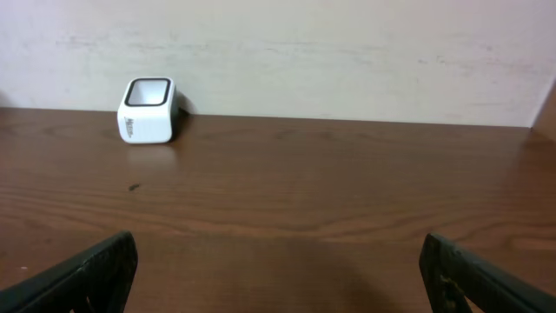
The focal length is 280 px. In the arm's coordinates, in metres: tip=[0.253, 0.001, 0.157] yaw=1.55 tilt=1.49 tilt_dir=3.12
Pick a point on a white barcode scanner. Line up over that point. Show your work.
White barcode scanner: pixel (149, 108)
Where the gripper would land: below the picture
Offset right in the picture ≈ -0.215 m
Offset up in the picture ≈ 0.387 m
Picture right, in the arm's axes = (cos(yaw), sin(yaw)) = (cos(1.55), sin(1.55)) = (0.021, 1.000)
Picture up, in the arm's axes = (-sin(yaw), cos(yaw)) = (-1.000, 0.021)
Move = offset right × picture right + offset up × picture up = -0.215 × (0.021, 1.000) + 0.387 × (-1.000, 0.021) = (-0.392, -0.207) m
Goal = tip + move = (0.253, 0.001) + (-0.392, -0.207) = (-0.139, -0.206) m
Distance to move = √((-0.392)² + (-0.207)²) = 0.443 m
Lined up already (within 0.02 m)? 0.443 ≥ 0.02, so no
